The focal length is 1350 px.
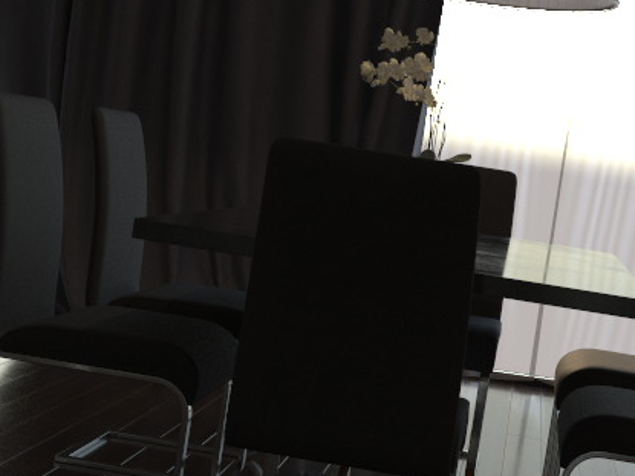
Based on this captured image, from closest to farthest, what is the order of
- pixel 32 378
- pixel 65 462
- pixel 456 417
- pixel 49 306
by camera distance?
pixel 456 417, pixel 49 306, pixel 65 462, pixel 32 378

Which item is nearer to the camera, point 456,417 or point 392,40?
point 456,417

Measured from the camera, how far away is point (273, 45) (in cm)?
596

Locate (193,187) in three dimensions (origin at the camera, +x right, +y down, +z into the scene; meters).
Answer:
(-0.53, -0.22, 5.96)

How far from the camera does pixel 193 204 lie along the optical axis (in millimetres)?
5962

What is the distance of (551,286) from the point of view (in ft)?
8.45

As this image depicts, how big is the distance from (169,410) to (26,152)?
165 cm

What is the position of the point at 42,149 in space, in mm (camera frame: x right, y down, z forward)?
(-637, -208, 3226)

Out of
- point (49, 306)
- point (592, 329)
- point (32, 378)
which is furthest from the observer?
point (592, 329)

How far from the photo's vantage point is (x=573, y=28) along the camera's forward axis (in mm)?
5988

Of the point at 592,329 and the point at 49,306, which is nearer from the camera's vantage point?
the point at 49,306

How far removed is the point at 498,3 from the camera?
12.2 feet

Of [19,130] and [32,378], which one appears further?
[32,378]

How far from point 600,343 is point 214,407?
7.00 feet

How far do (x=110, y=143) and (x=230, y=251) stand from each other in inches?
46.0

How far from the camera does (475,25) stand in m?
6.04

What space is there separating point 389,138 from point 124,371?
10.4 feet

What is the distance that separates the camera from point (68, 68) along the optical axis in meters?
5.91

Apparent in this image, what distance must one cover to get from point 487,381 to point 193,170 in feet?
7.70

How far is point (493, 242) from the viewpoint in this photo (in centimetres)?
374

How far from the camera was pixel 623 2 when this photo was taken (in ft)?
19.6

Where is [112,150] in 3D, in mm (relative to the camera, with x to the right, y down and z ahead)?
(-553, -239, 3747)

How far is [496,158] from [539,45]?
544 mm
